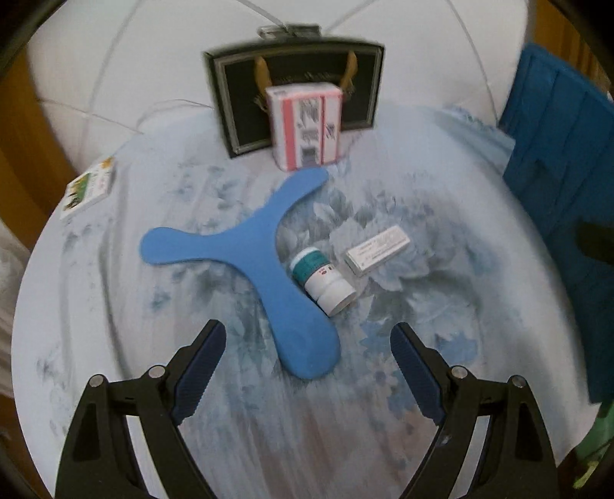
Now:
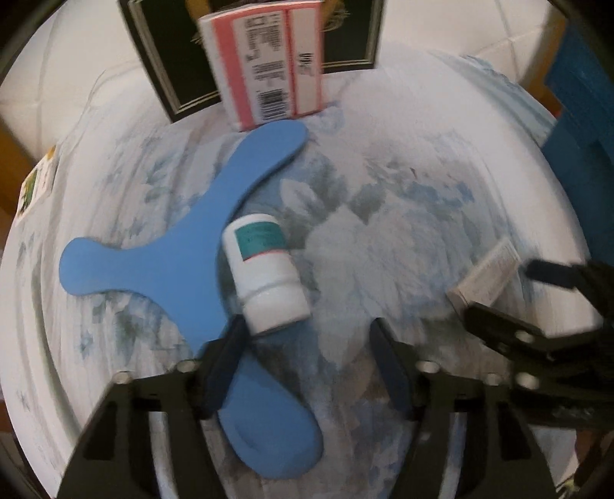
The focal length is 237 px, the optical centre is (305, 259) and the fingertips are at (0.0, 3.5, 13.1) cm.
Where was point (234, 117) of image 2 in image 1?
[284, 162]
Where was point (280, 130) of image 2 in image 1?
[312, 173]
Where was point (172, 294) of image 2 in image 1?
[246, 260]
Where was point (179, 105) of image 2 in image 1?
[237, 146]
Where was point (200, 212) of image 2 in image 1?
[265, 215]
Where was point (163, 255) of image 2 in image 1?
[239, 238]
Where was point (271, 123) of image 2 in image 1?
[307, 167]
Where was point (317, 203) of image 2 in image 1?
[335, 215]
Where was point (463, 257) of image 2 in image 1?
[425, 248]
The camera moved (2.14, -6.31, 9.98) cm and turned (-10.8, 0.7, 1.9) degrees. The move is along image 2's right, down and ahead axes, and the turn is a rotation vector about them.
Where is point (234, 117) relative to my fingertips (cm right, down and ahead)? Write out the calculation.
Match in image 1: (284, 162)
Lens distortion: too large to triangulate
Depth: about 17.1 cm
Right of the camera: about -6.1 cm
Down from the camera: about -12.2 cm
Offset = (right, down, depth) - fingertips = (-6.1, -12.2, 17.1) - (0.0, 3.5, 13.1) = (-6.1, -15.7, 4.0) cm
Would the fingertips close on that exact spot? no
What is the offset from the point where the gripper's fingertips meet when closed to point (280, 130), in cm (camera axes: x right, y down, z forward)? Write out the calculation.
Match in image 1: (312, 173)
Lens distortion: too large to triangulate
Depth: about 17.5 cm
Right of the camera: about -2.1 cm
Down from the camera: about -10.6 cm
Offset = (right, down, depth) - fingertips = (-2.1, -10.6, 17.5) - (0.0, 3.5, 13.1) = (-2.1, -14.1, 4.4) cm
Would the fingertips close on that exact spot? no
